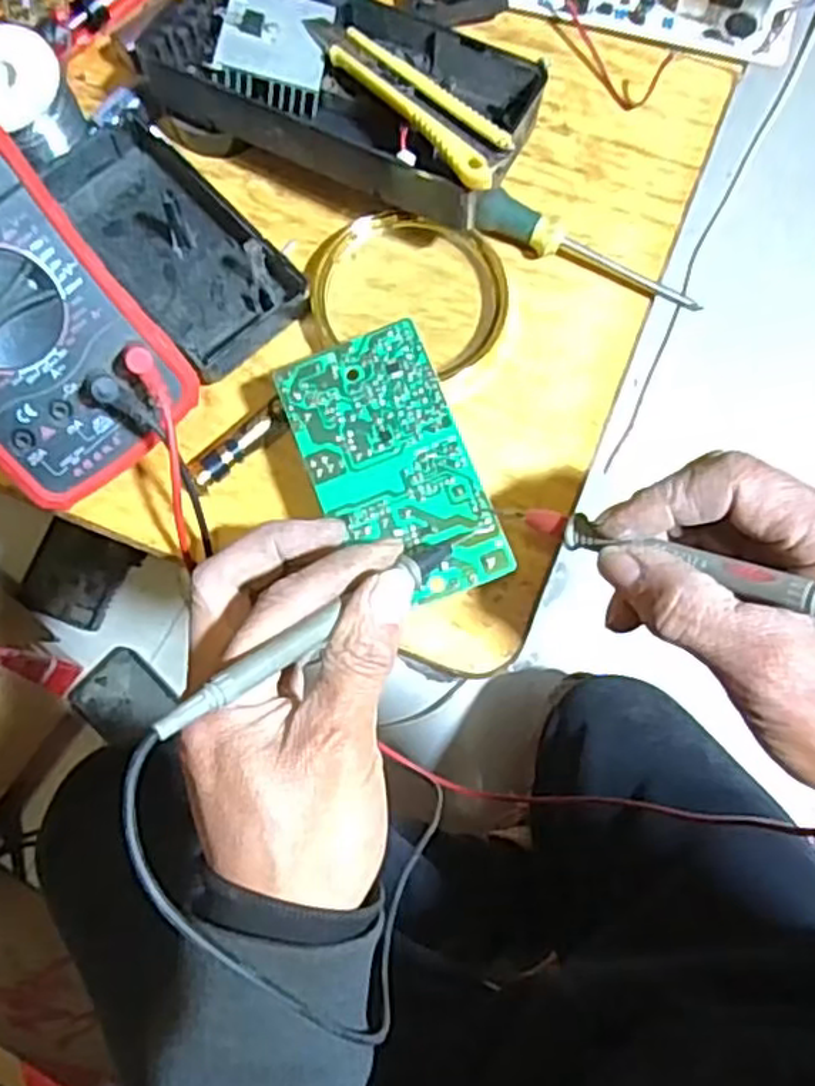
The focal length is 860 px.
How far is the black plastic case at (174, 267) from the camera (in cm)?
39.8
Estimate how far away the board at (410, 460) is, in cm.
35.0
